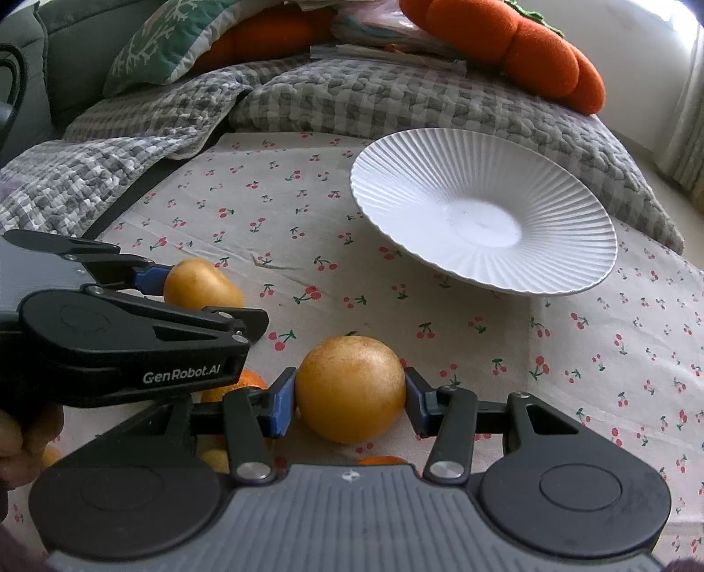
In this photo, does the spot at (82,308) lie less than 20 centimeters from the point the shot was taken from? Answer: yep
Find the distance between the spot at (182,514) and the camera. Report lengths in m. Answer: 0.040 meters
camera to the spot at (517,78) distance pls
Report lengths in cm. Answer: 32.8 centimeters
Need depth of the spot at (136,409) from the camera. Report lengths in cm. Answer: 15.8 centimeters
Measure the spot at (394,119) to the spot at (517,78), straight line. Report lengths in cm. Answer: 20.8 centimeters
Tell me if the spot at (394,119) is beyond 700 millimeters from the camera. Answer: nope
